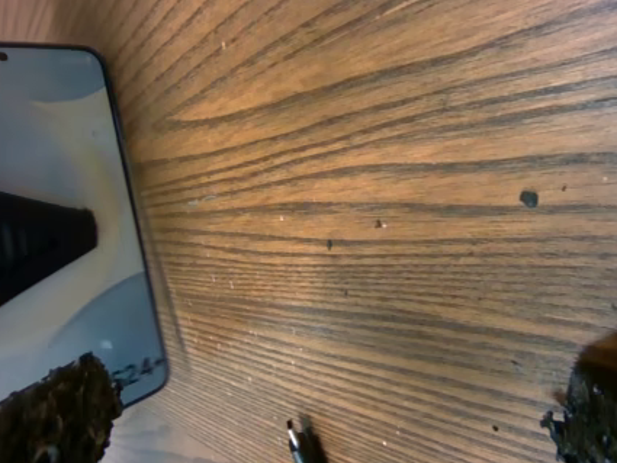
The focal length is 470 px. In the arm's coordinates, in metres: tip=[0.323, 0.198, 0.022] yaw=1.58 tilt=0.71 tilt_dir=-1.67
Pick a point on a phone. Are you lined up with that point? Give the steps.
Phone: pixel (3, 122)
Spot straight below the gripper: (431, 316)
Offset right in the picture ~ -0.167 m
Offset up in the picture ~ 0.036 m
Picture right, in the arm's axes = (cos(yaw), sin(yaw)) = (cos(1.58), sin(1.58)) = (-0.009, 1.000)
Picture up, in the arm's axes = (-sin(yaw), cos(yaw)) = (-1.000, -0.009)
Move = offset right * picture right + offset up * picture up = -0.167 * (-0.009, 1.000) + 0.036 * (-1.000, -0.009) = (-0.034, -0.167) m
Goal = tip + move = (0.323, 0.198) + (-0.034, -0.167) = (0.289, 0.031) m
Length of the move = sqrt((-0.034)**2 + (-0.167)**2) = 0.170 m
Lined up (within 0.02 m)? 0.170 >= 0.02, so no
